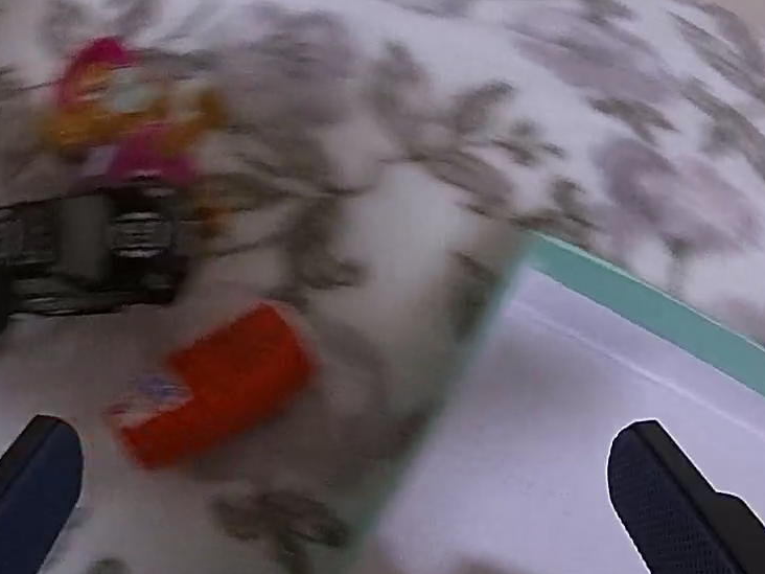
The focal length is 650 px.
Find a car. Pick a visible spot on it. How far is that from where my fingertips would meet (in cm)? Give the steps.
Where the fingertips would meet: pixel (345, 410), depth: about 12.9 cm
Car: pixel (105, 249), depth: about 15.1 cm
Forward = object depth - fingertip depth = 15.1 - 12.9 = 2.2 cm
Right of the fingertips: about -5.9 cm
Down from the fingertips: about -3.3 cm
Total distance = sqrt(forward^2 + right^2 + down^2) = sqrt(2.2^2 + (-5.9)^2 + (-3.3)^2) = 7.1 cm
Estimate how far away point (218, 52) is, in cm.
24.3
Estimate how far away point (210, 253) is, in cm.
19.2
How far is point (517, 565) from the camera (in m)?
0.143
